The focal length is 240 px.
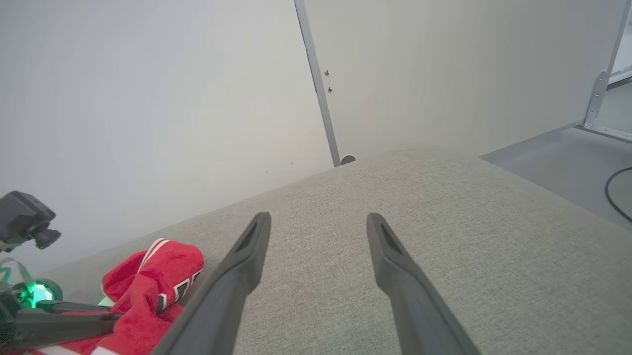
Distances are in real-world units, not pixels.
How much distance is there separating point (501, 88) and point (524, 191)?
0.665 meters

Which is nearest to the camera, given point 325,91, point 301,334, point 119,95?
point 301,334

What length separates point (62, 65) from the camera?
15.93 inches

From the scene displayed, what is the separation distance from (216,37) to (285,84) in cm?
15.1

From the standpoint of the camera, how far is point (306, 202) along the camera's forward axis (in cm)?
33.9

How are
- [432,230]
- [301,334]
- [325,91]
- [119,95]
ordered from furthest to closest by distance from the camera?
[325,91] > [119,95] > [432,230] > [301,334]

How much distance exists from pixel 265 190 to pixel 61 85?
426 mm

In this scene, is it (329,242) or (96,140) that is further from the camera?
(96,140)

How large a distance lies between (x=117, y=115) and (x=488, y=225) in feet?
2.009

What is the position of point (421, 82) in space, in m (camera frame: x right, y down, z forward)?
(0.293, -0.262, 0.670)

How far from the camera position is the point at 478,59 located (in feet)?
2.246

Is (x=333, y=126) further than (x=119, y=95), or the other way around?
(x=333, y=126)

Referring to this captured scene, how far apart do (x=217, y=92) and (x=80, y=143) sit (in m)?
0.283

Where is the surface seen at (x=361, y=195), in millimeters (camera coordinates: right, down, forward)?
(60, 24, 319)

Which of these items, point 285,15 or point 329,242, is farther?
point 285,15

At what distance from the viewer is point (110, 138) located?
474mm

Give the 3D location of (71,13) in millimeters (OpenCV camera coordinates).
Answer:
(-398, -271, 377)

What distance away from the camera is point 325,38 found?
1.835 feet

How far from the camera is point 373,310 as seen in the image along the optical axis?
18.6 cm

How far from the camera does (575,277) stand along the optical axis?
170 mm

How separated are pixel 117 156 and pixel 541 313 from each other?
659mm

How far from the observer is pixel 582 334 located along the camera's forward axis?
141 millimetres

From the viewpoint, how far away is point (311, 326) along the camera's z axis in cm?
18.8
